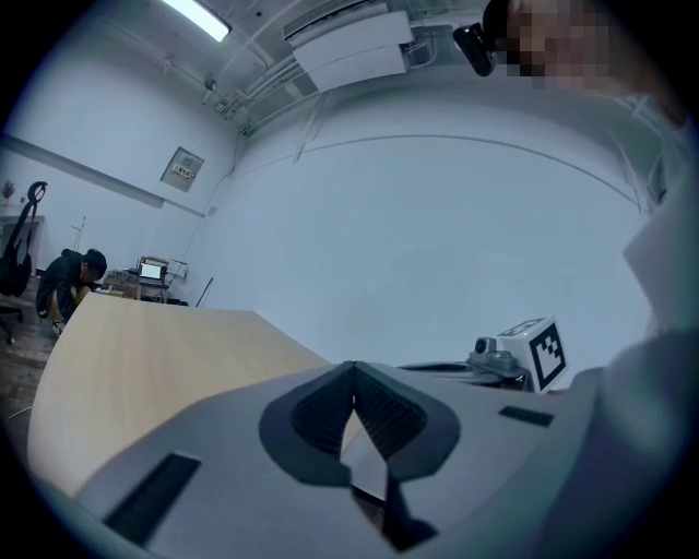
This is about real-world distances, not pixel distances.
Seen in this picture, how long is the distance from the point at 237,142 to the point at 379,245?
3036 mm

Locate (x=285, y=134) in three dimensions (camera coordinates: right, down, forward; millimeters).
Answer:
(-753, -1704, 1491)

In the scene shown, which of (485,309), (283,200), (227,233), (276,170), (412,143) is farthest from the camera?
(227,233)

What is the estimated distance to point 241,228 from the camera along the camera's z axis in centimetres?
139.5

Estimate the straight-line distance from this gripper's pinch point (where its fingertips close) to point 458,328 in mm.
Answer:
659

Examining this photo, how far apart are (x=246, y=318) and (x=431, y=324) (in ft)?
3.37

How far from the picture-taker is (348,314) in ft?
2.61

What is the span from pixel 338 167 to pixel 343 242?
0.59 meters

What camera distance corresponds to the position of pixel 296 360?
693 millimetres

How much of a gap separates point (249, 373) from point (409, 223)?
918 mm

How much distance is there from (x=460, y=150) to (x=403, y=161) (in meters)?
0.34

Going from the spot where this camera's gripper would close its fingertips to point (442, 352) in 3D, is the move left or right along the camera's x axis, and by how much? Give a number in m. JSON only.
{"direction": "right", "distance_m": 0.372}

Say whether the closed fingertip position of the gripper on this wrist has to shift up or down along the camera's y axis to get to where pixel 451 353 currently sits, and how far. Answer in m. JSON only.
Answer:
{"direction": "down", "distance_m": 0.245}

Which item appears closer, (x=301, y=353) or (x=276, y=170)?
(x=301, y=353)

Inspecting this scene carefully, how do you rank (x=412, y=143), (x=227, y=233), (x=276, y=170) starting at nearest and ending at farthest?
(x=412, y=143)
(x=276, y=170)
(x=227, y=233)

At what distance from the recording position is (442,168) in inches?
28.25

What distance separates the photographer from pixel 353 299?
801 mm

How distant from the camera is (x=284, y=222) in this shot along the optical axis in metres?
1.12

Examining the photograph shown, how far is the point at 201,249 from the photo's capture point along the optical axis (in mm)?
1844

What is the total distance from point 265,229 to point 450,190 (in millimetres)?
1283

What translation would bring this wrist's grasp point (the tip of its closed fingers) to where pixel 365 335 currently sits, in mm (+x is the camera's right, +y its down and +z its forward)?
(63, 206, 632)

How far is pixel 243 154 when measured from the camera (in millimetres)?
1984

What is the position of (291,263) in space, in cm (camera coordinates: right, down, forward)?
(-37.6, -10.4, 101.8)

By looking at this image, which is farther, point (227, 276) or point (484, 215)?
point (227, 276)

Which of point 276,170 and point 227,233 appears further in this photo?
point 227,233

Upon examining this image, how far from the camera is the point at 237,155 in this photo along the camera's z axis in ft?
6.50

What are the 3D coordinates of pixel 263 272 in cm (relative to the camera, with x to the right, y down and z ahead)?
(-62.9, -5.5, 112.5)
